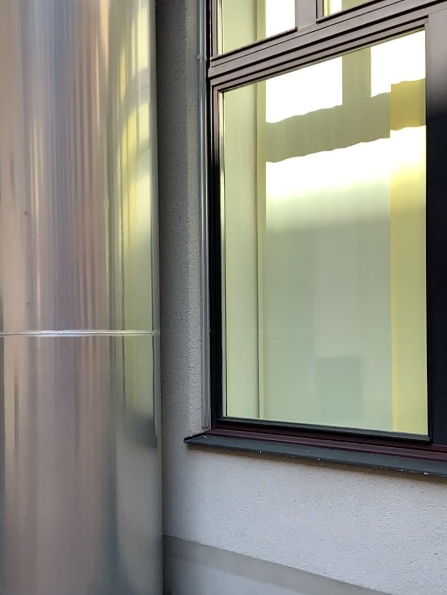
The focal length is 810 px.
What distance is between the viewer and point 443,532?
298cm

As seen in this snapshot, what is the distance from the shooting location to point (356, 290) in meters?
3.97

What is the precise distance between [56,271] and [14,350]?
387 millimetres

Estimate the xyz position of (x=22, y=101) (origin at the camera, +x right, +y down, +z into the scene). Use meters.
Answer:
(-0.86, -0.84, 3.52)

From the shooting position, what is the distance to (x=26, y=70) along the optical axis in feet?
11.6

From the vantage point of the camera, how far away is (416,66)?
12.3 feet

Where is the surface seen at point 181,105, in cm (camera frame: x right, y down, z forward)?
(-21, -96, 412)

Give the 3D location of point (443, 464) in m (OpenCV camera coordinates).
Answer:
(0.83, 0.63, 3.06)

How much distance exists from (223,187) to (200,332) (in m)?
0.75

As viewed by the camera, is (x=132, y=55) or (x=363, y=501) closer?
(x=363, y=501)

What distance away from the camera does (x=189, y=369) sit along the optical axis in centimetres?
404

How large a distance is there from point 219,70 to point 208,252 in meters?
0.91

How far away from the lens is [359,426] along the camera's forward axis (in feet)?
12.8

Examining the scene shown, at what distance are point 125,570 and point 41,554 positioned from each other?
1.23ft

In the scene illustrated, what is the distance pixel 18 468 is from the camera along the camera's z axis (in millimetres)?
3456

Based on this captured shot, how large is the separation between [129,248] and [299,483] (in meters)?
1.35

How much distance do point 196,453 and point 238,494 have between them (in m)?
0.32

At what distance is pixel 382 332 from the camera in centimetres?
386

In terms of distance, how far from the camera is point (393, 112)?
3822 millimetres
